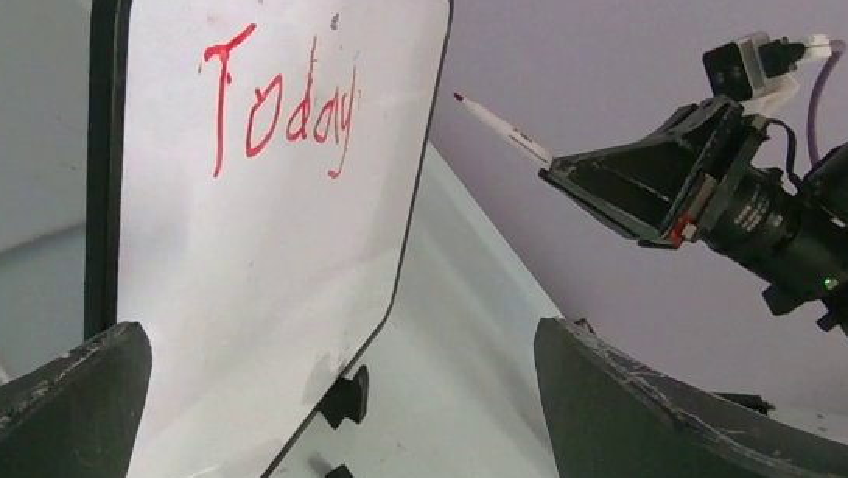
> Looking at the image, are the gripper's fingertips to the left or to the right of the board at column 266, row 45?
right
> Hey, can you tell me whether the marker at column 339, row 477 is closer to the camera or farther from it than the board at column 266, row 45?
farther
